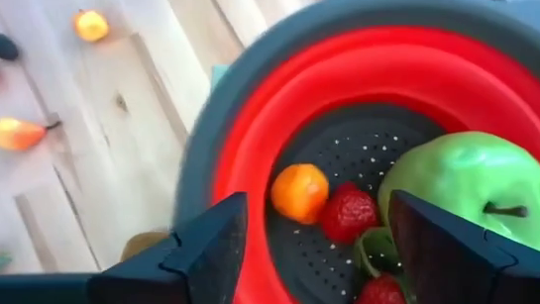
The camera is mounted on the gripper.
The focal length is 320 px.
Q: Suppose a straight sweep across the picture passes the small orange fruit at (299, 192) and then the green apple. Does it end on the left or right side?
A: right
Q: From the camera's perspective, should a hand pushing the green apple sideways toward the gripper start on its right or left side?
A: right
